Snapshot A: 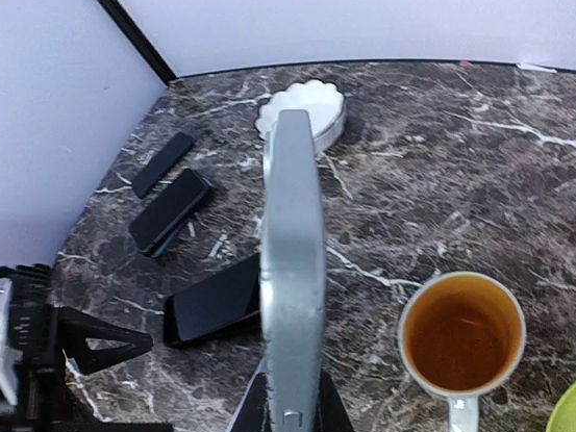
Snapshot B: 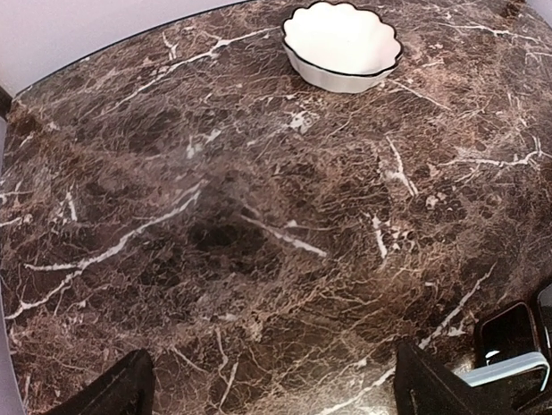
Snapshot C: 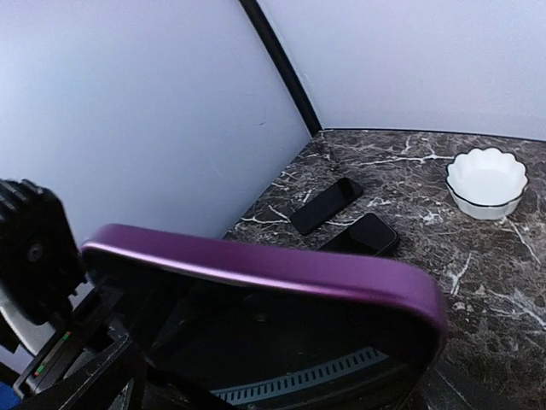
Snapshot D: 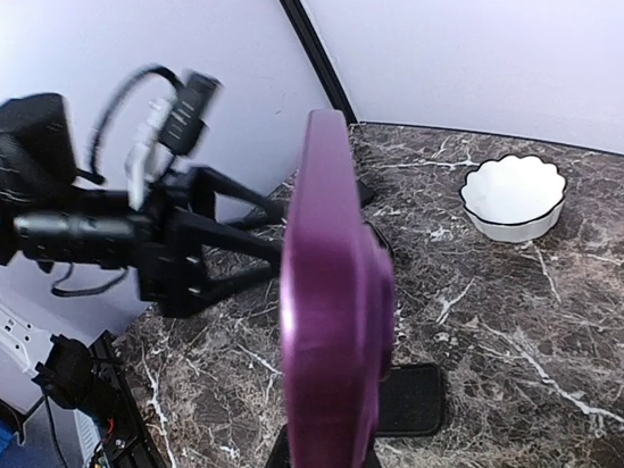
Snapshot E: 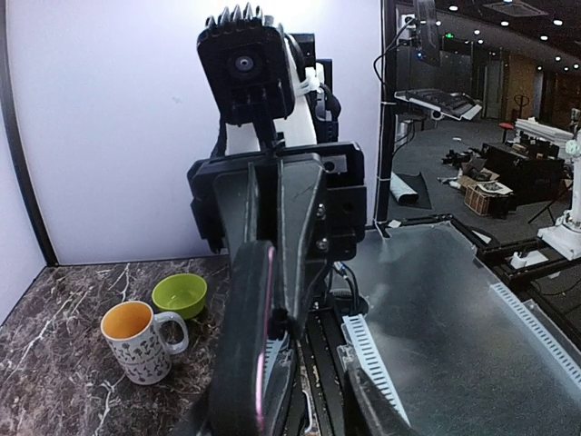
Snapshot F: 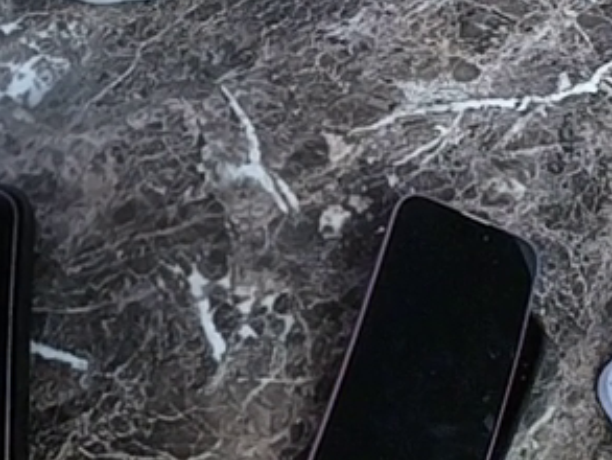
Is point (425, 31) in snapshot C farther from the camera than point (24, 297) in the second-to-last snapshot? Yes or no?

No

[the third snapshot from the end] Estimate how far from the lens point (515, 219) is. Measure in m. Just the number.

0.447

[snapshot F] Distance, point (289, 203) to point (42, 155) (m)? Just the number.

0.114

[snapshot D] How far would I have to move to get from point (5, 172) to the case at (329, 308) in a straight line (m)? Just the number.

0.254

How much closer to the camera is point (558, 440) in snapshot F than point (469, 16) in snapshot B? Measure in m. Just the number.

0.101

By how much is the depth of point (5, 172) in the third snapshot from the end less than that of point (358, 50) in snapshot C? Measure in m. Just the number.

0.377

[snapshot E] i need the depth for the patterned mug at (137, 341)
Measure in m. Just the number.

0.386

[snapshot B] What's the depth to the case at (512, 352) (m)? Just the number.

0.218

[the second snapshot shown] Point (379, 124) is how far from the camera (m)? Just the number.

0.313

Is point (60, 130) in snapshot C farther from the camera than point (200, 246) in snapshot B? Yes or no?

Yes

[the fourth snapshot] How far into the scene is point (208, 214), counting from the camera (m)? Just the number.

0.303

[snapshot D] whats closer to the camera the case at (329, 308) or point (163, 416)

case at (329, 308)

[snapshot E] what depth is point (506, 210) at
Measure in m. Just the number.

2.581

